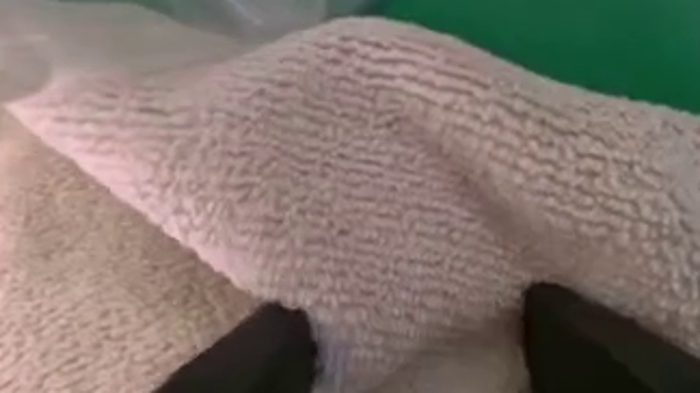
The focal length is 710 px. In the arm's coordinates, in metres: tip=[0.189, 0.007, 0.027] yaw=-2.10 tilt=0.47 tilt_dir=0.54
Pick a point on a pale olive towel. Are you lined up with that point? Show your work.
Pale olive towel: at (528, 193)
Where the gripper would land: (420, 333)
Offset right in the picture ≈ 0.016 m
Offset up in the picture ≈ 0.023 m
Picture right, in the arm's axes = (cos(yaw), sin(yaw)) = (cos(-2.10), sin(-2.10)) = (-0.505, -0.863)
Picture up, in the arm's axes = (-sin(yaw), cos(yaw)) = (0.863, -0.505)
Move = offset right × picture right + offset up × picture up = 0.016 × (-0.505, -0.863) + 0.023 × (0.863, -0.505) = (0.012, -0.025) m
New position = tip + move = (0.189, 0.007) + (0.012, -0.025) = (0.201, -0.018) m
Distance to move = √(0.012² + (-0.025)²) = 0.028 m
Lined up (within 0.02 m)? 0.028 ≥ 0.02, so no
